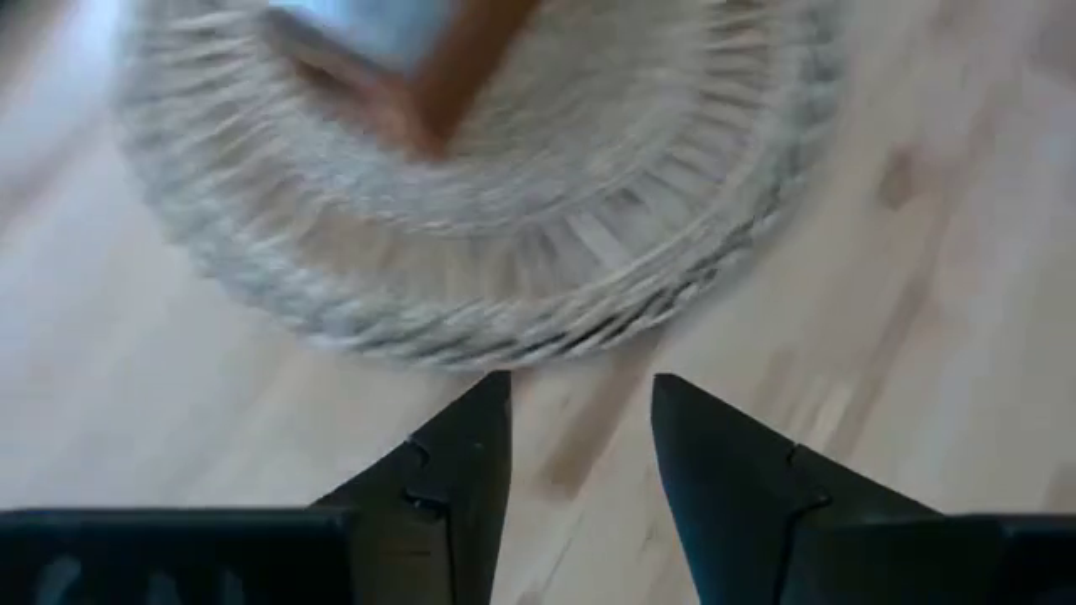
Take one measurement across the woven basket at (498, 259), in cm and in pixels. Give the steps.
Physical size ≈ 34.1 cm
Edge pixels: (147, 184), (804, 184)
Size in pixels = 804 − 147 = 657 px
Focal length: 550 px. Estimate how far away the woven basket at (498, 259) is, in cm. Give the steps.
Depth = focal length × physical size / size in pixels = 550 × 34.1 / 657 = 28.5 cm
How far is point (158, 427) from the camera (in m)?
0.264
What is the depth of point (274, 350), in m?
0.269
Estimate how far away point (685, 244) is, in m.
0.266
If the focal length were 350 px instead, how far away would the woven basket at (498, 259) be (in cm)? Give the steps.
Depth = focal length × physical size / size in pixels = 350 × 34.1 / 657 = 18.2 cm
